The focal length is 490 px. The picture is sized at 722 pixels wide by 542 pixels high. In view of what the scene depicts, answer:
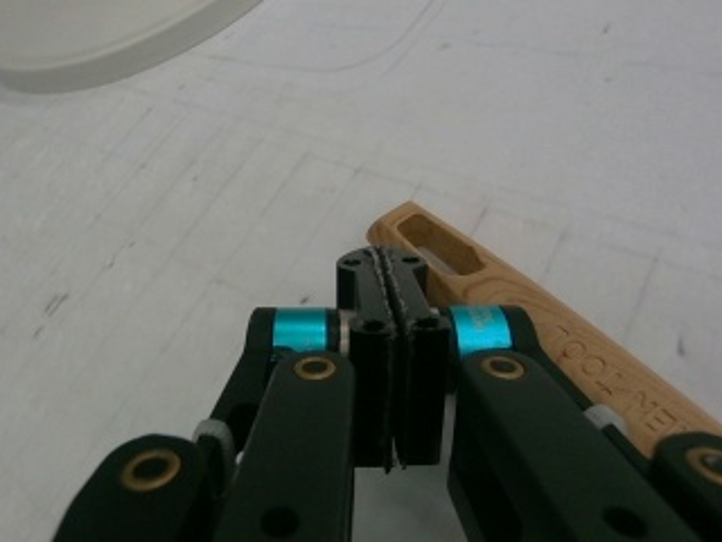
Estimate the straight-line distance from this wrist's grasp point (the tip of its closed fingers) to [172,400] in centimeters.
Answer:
5.6

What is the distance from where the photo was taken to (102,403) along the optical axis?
125 mm

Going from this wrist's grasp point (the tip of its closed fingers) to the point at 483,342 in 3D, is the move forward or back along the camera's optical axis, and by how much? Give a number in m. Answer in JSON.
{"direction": "back", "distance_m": 0.035}

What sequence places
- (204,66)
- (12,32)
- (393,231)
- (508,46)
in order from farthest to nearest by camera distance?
(12,32)
(204,66)
(508,46)
(393,231)

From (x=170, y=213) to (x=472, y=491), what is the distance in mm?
124

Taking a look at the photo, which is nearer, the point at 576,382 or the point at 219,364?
the point at 576,382

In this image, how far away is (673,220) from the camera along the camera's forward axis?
0.115 m

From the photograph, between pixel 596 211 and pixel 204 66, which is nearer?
pixel 596 211

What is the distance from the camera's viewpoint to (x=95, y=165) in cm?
17.6

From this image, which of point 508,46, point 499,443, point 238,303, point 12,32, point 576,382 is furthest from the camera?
point 12,32

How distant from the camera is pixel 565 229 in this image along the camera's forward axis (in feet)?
0.393

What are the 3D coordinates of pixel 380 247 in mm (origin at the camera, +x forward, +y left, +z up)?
(102, -4, 5)

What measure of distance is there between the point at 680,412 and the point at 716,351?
3.5 centimetres

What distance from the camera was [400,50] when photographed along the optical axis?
167mm

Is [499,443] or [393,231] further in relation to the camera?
[393,231]

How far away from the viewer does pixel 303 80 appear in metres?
0.171

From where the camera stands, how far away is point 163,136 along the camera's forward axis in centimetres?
17.5

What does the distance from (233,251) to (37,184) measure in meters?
0.101

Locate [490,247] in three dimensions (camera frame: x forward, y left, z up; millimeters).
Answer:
(121, -31, 6)

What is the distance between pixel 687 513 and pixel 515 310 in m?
0.035

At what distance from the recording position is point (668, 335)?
0.103 meters

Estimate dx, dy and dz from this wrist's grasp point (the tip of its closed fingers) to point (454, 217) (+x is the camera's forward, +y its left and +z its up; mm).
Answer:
(16, -23, 20)

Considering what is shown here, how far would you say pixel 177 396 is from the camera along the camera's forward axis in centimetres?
12.1

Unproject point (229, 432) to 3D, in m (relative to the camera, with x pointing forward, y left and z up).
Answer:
(0.066, 0.018, -0.022)

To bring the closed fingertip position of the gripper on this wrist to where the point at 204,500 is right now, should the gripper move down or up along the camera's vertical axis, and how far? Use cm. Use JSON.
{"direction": "down", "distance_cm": 1.8}

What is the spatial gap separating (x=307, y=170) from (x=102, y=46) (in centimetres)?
12.4

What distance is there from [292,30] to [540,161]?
0.373 feet
